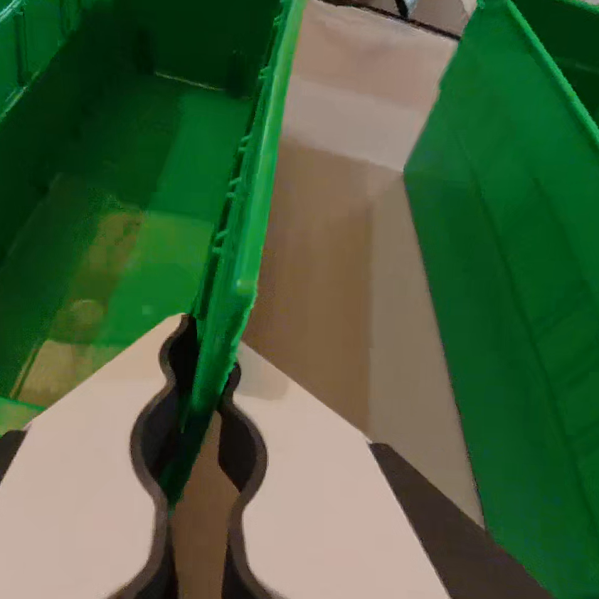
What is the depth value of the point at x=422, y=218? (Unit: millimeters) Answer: 334mm, roughly.
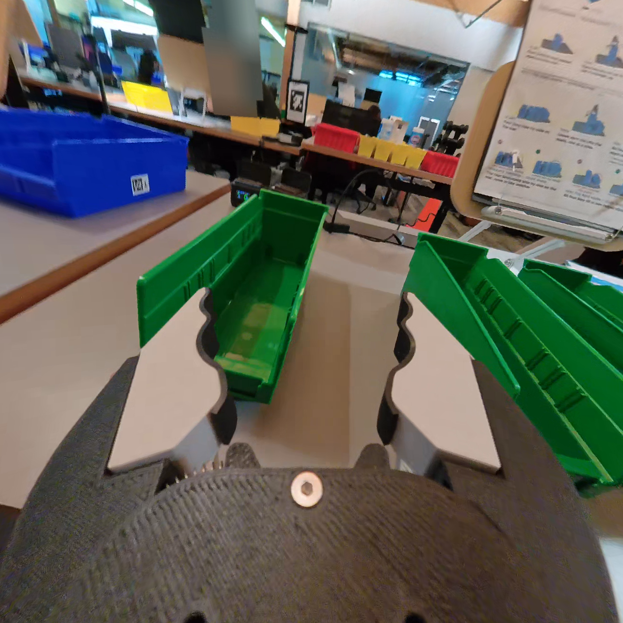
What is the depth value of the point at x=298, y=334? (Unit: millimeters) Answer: 309mm, roughly.
